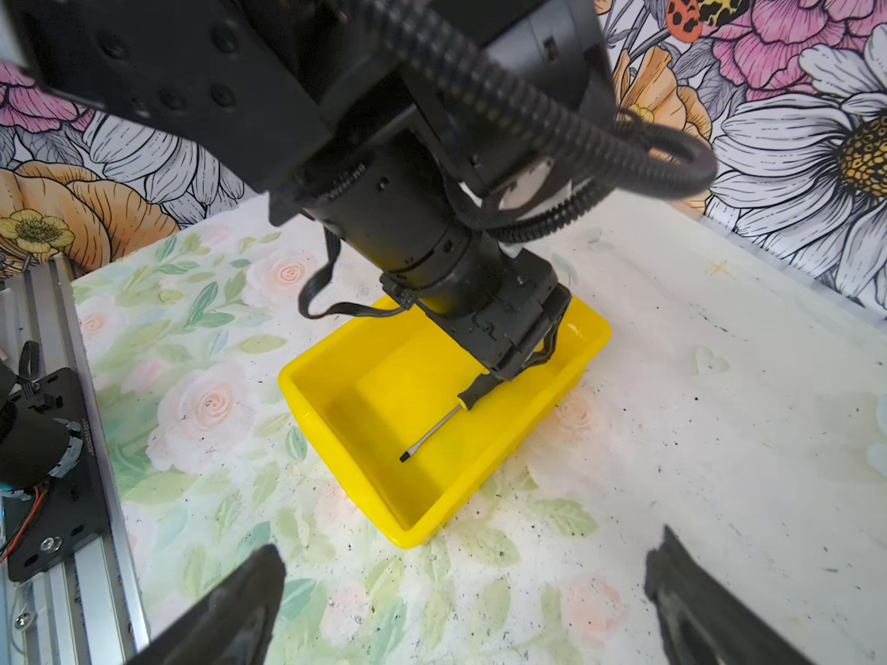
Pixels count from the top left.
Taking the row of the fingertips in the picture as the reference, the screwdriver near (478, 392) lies above it.
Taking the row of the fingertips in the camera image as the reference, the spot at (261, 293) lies above it.
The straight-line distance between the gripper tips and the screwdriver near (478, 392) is 268 millimetres.
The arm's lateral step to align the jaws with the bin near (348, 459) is 83 millimetres left.
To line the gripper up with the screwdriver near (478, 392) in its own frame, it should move 15 millimetres right and 109 millimetres down.
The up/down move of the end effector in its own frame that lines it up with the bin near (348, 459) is 102 millimetres down.
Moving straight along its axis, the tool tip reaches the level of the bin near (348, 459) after 149 millimetres.
